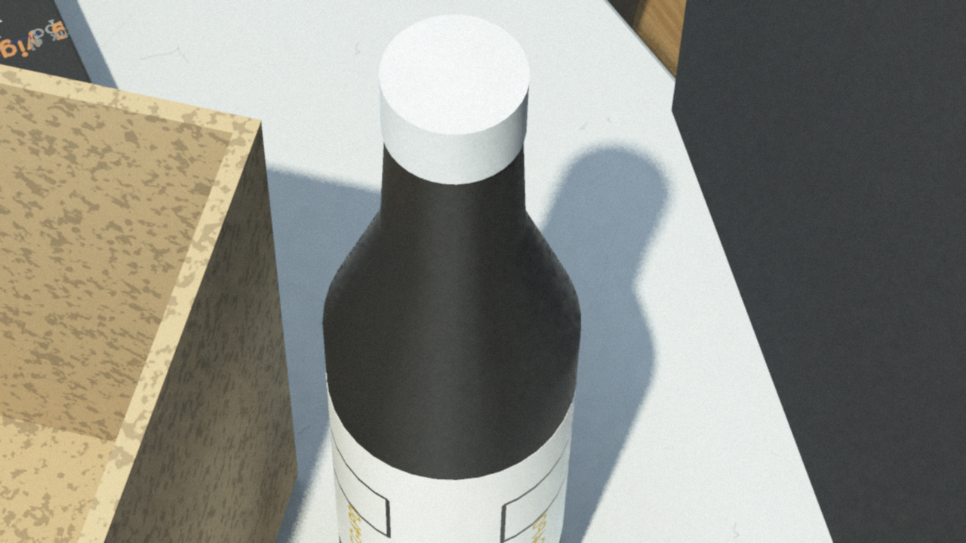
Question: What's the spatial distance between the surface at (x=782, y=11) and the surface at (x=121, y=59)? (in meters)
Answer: about 0.297 m

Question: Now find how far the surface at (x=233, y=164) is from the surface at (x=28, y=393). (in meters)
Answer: about 0.167 m

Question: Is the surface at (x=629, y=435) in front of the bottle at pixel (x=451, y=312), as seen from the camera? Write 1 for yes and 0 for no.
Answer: 0

